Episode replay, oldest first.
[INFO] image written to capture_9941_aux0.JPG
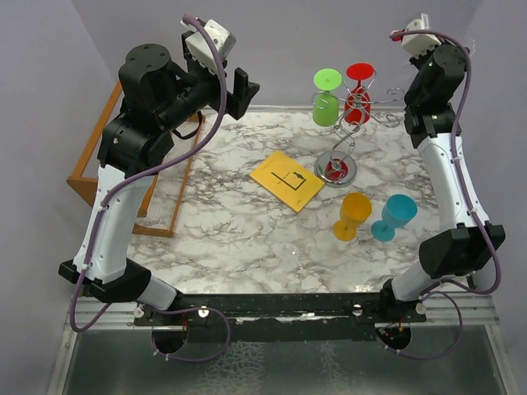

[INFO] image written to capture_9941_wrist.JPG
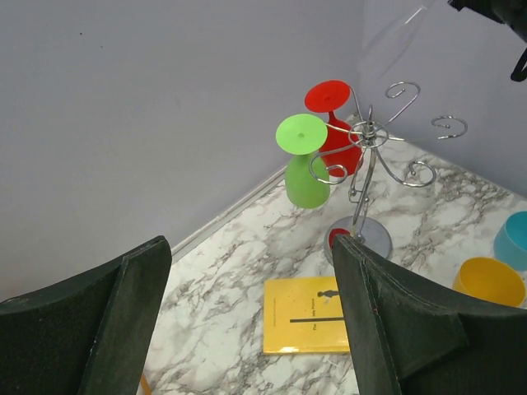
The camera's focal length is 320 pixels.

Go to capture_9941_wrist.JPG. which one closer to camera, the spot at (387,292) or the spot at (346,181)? spot at (387,292)
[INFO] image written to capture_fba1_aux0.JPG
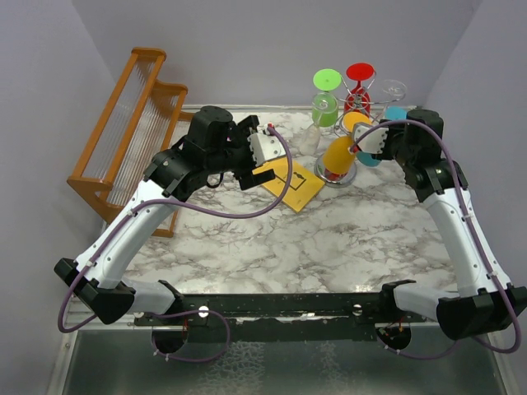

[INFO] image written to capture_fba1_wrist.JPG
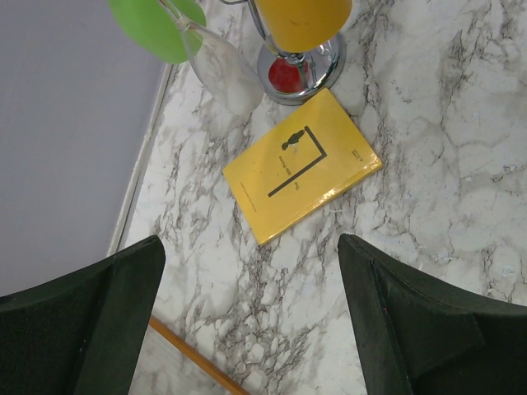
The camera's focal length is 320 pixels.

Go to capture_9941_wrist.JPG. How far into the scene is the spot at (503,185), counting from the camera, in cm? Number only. 79.5
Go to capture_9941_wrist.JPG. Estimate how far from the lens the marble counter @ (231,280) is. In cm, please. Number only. 71.8
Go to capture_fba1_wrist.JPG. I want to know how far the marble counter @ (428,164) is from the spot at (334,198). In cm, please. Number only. 13.0
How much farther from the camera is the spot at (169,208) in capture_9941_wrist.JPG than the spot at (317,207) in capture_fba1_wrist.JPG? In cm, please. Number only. 25.9
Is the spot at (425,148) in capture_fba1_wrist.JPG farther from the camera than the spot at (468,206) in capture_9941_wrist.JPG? no
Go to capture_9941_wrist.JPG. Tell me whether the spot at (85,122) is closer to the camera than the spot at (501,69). yes
